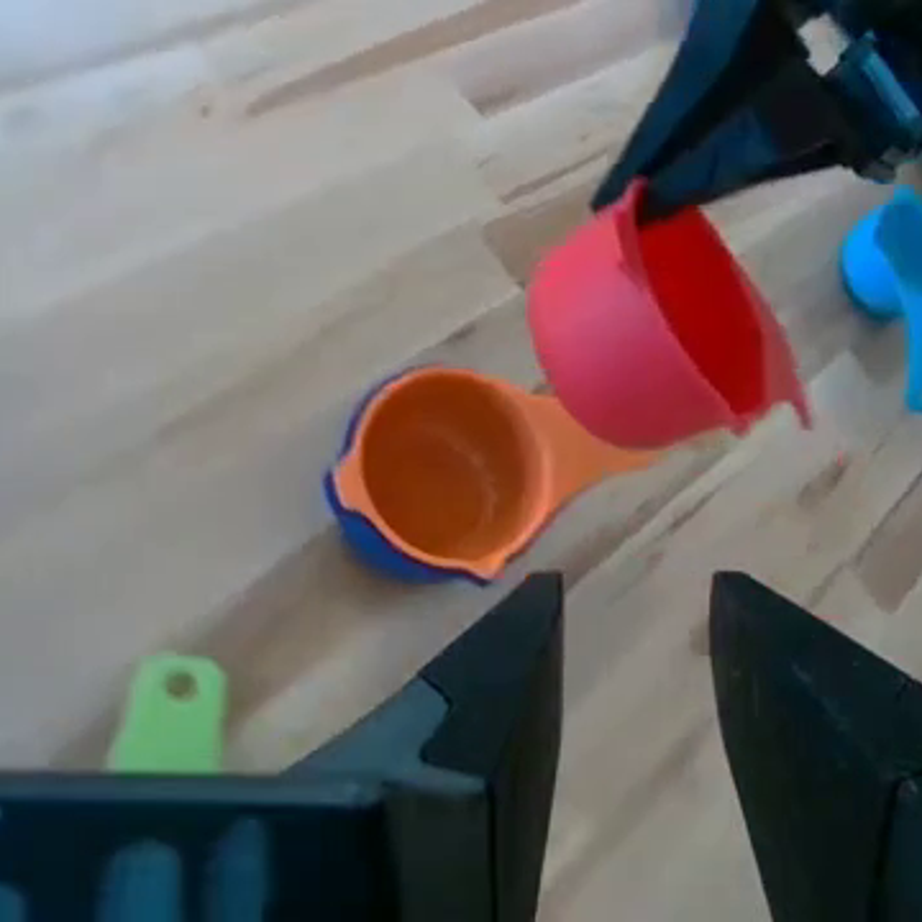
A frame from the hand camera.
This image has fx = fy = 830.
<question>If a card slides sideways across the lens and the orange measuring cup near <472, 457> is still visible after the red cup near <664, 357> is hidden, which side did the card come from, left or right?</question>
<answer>right</answer>
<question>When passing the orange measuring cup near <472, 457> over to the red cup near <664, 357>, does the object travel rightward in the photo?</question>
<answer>yes</answer>
